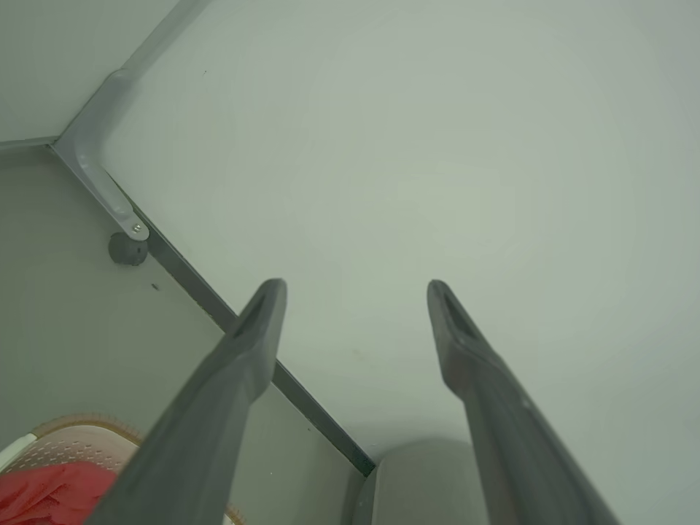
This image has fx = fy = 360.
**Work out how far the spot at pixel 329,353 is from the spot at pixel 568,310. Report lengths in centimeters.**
~45.9 centimeters.

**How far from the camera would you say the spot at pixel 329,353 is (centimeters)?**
~73.2 centimeters.

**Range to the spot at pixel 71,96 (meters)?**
~0.514 meters.

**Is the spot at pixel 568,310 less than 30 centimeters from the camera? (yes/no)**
No.

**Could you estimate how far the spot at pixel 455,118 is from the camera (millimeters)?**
~532 millimeters.

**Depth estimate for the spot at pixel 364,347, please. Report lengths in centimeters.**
~71.3 centimeters.

